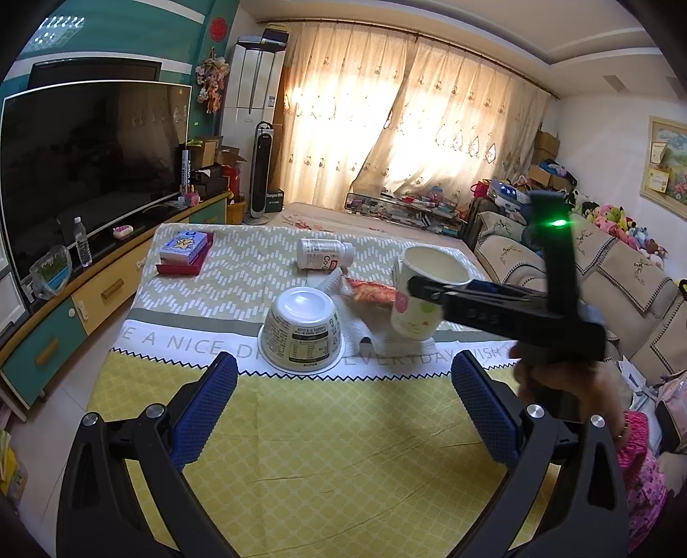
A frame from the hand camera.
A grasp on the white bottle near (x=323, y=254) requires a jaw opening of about 4.7 cm.
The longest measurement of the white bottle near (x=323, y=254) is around 8.8 cm.
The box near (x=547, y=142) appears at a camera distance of 194.6 cm.
